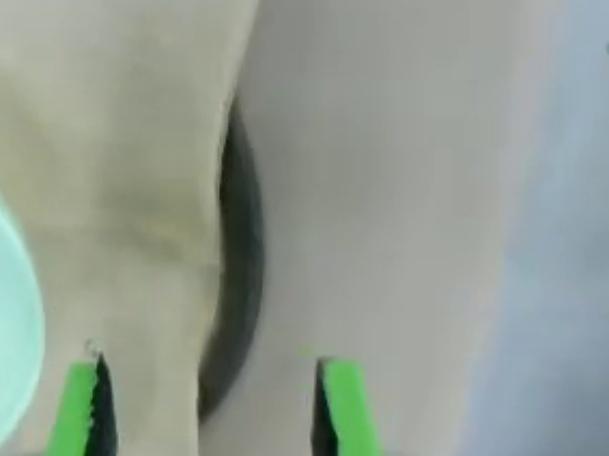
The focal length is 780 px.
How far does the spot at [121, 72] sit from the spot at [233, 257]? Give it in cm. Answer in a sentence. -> The direct distance between the spot at [233, 257] and the spot at [121, 72] works out to 6.2cm.
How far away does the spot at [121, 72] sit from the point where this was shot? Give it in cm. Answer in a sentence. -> As far as I can tell, the spot at [121, 72] is 21.6cm from the camera.
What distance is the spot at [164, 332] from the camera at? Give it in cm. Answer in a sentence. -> From the viewpoint of this photo, the spot at [164, 332] is 25.2cm away.
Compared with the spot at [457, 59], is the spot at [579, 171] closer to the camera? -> nope
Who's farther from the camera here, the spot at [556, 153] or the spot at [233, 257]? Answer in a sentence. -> Of the spot at [556, 153] and the spot at [233, 257], the more distant from the viewpoint is the spot at [556, 153].
